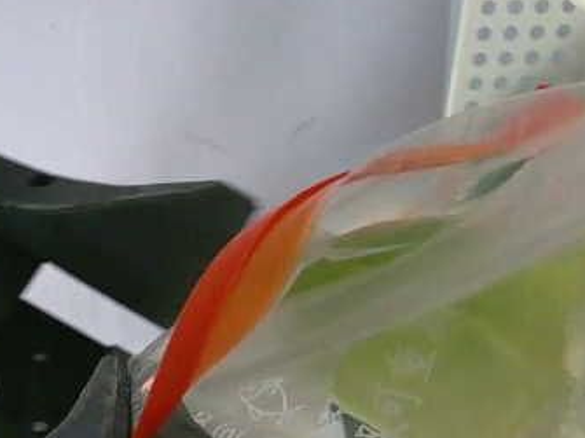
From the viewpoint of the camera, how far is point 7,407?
0.227 m

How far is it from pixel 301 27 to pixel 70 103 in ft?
0.734

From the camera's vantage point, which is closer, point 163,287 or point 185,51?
point 163,287

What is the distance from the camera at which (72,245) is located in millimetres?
232

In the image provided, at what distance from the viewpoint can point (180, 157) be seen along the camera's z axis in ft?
2.380

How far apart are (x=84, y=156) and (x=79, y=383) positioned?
0.495 metres

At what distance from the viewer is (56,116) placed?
2.279 ft

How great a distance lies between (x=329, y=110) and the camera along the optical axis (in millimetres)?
744

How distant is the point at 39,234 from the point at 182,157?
49.5 centimetres

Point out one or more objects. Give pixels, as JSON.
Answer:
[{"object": "zipper strip", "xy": [245, 285]}]

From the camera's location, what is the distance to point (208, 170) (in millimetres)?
734

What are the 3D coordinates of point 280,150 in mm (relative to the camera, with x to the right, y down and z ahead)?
(-16, -64, 744)

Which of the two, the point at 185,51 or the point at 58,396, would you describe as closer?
the point at 58,396

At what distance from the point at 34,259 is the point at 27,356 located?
34 millimetres

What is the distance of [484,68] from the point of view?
1.632ft

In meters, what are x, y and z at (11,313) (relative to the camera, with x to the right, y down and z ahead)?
(-0.093, 0.031, 0.236)

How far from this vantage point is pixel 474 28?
48.7cm
